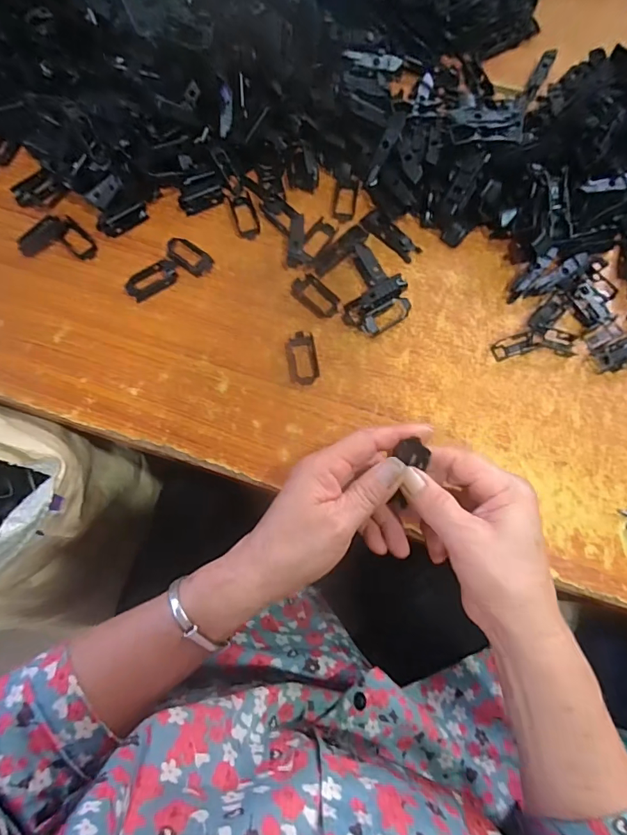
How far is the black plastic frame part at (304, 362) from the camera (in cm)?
40.0
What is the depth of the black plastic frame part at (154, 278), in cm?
41.8
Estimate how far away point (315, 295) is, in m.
0.41
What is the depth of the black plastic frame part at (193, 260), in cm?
42.8
